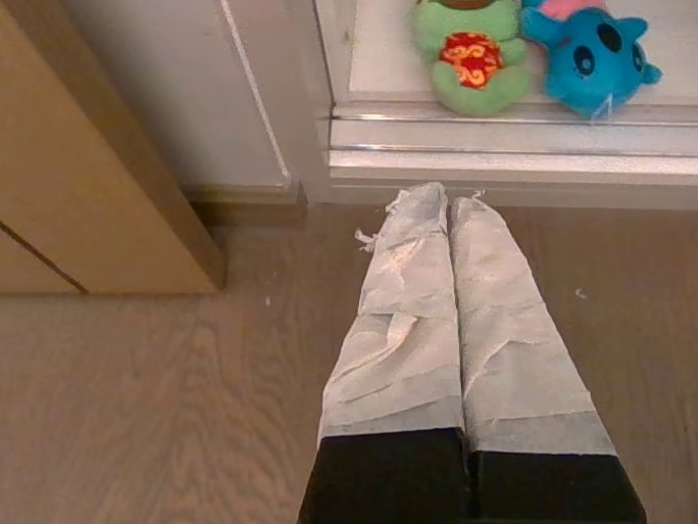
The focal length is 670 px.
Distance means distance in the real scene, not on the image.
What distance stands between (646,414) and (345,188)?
416 mm

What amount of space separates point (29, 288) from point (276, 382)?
11.80 inches

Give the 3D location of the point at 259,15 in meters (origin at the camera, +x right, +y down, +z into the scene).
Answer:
(-0.070, -0.193, 0.518)

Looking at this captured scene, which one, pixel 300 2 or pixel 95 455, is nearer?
pixel 300 2

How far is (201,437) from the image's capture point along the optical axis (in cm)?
72.9

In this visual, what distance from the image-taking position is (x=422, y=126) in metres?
0.773

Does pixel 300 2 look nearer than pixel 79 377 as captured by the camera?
Yes

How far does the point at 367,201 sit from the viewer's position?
0.814 m

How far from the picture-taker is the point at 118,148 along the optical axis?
1.615 ft

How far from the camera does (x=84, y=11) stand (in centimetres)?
51.0

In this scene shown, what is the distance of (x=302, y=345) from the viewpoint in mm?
757

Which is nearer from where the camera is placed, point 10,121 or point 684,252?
point 10,121

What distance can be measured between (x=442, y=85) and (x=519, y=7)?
138 millimetres

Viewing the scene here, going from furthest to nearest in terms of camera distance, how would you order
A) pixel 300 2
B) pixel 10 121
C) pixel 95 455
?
pixel 95 455, pixel 300 2, pixel 10 121

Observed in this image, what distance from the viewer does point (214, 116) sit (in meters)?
0.639

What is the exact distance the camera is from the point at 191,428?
0.734m

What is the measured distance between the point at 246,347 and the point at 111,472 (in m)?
0.190

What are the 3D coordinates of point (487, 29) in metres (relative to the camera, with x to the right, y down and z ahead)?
(0.154, -0.259, 0.722)

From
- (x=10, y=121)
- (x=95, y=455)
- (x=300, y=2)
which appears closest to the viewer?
(x=10, y=121)

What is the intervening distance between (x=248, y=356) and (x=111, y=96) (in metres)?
0.363

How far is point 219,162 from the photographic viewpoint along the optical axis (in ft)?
2.362

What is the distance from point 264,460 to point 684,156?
22.41 inches

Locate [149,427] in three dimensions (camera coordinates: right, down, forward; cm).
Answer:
(-21.7, 18.0, 73.9)
